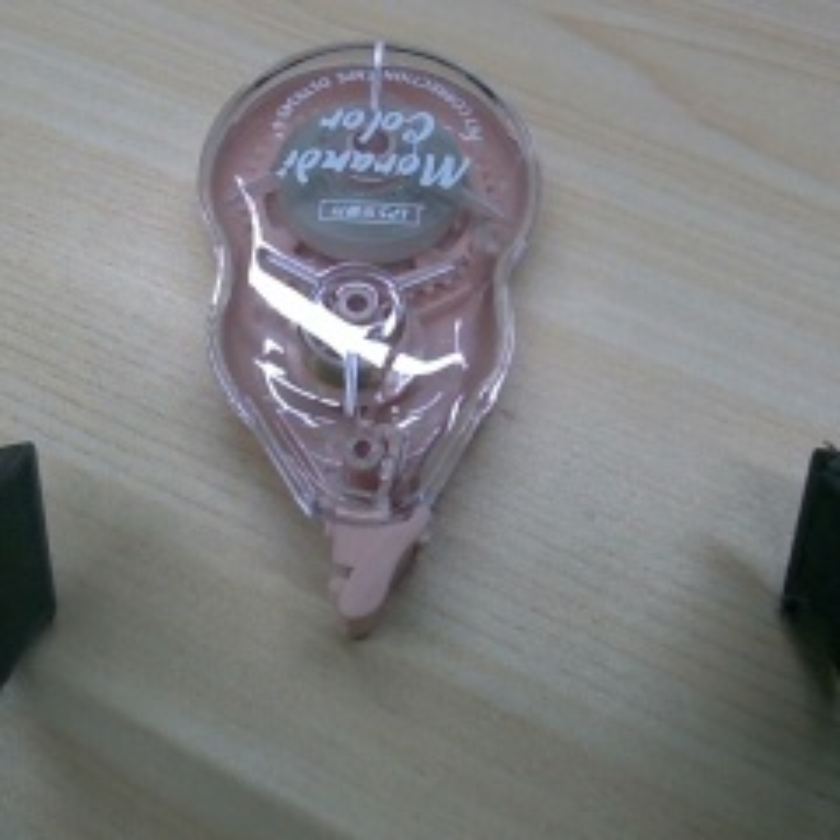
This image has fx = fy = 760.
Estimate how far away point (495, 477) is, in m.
0.107
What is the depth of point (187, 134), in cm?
13.7
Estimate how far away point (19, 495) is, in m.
0.077
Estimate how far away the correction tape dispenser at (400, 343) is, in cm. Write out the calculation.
Real size ~ 4.2 cm
Opposite edges: (212, 314), (509, 361)
Size in pixels = sqrt((509 - 212)**2 + (361 - 314)**2) = 301 px
Depth = focal length * real size / size in pixels = 760 * 4.2 / 301 = 10.6 cm
